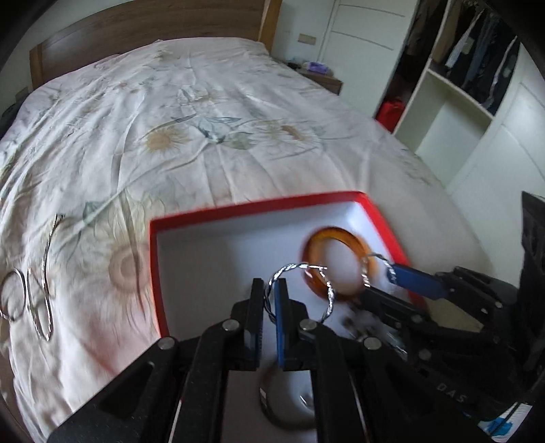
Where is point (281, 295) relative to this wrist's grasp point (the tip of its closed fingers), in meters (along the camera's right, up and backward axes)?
(0.006, 0.002, 0.032)

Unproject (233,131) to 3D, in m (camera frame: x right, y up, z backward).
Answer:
(-0.055, 0.150, -0.294)

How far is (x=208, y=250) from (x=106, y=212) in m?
0.13

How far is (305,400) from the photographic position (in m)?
0.12

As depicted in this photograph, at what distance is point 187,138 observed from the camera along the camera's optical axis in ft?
0.88

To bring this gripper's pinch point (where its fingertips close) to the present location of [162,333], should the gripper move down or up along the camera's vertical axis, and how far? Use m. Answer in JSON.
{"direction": "down", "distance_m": 0.025}

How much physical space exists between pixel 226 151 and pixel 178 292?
0.19m

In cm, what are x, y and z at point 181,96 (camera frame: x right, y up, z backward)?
(-19.9, 30.0, -37.2)

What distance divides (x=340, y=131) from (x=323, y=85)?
4.194 ft

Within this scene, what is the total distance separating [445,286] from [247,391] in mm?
165

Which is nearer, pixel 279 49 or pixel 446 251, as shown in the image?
pixel 446 251

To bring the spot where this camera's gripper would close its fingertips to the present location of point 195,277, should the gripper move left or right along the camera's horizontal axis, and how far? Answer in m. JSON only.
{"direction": "left", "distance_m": 0.058}

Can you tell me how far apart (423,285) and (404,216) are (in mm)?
135

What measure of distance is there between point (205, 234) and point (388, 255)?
175mm

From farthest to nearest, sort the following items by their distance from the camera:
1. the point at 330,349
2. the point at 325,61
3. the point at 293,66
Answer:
the point at 325,61 → the point at 293,66 → the point at 330,349

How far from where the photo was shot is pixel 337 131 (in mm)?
355

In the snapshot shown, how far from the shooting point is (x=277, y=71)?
660 mm

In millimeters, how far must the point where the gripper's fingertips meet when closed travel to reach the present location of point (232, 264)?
50

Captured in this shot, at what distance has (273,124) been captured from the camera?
325mm

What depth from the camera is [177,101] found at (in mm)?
352

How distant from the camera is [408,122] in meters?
1.06

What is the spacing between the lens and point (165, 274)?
0.15 meters

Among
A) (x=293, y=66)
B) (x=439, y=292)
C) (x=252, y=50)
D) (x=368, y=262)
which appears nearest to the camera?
(x=439, y=292)

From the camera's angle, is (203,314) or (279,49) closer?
(203,314)

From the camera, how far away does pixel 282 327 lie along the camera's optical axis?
7.7 centimetres

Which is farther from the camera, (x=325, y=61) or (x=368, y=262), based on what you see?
(x=325, y=61)

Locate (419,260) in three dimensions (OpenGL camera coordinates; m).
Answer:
(0.178, -0.037, -0.201)
